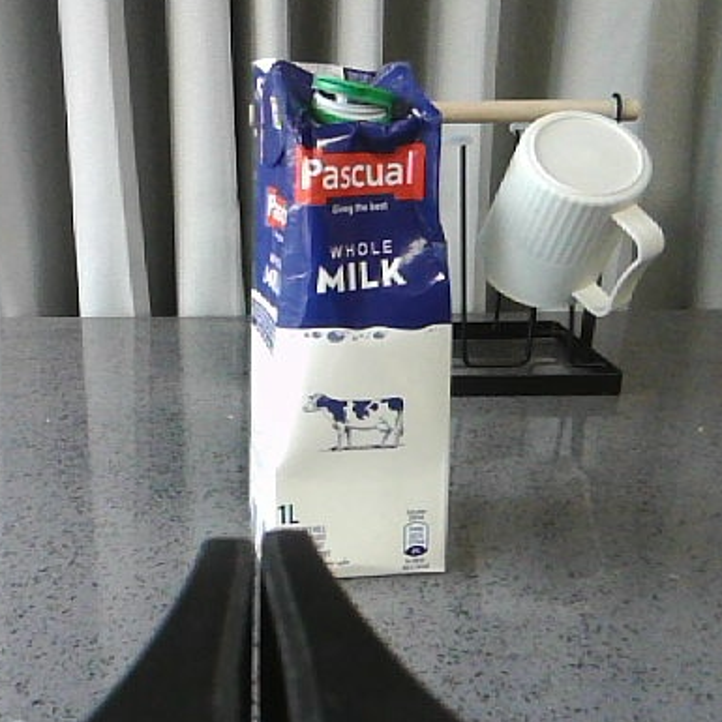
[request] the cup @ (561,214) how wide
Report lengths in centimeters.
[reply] 9.8 centimeters
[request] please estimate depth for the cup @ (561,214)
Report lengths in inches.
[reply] 20.5 inches
